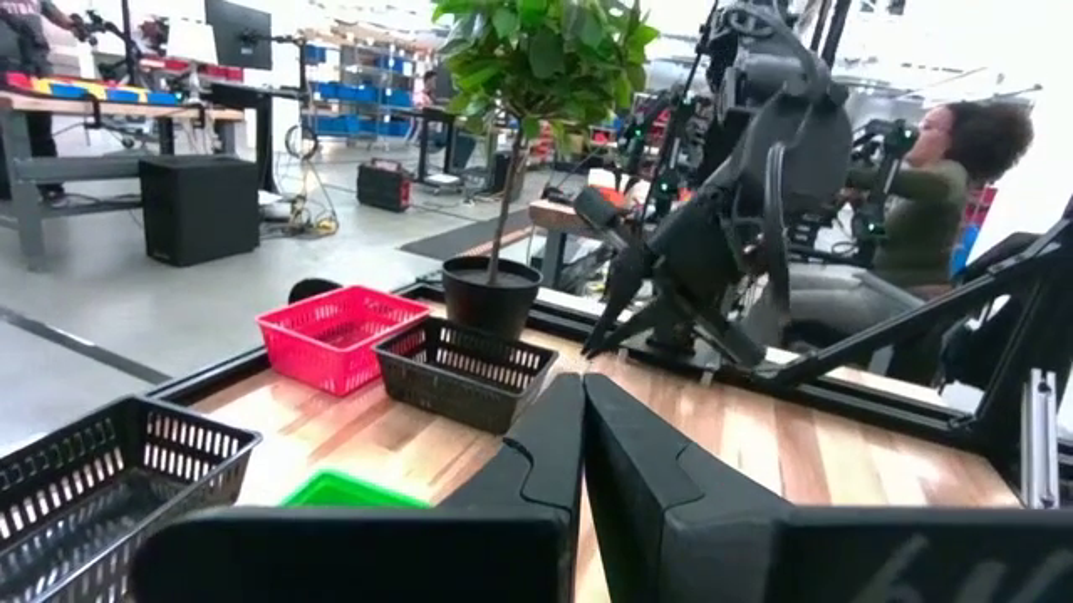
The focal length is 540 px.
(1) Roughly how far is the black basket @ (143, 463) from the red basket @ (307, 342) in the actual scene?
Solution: Around 16.1 centimeters.
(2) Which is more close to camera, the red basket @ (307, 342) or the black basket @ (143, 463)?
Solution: That would be the black basket.
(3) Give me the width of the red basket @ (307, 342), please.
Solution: About 16.8 centimeters across.
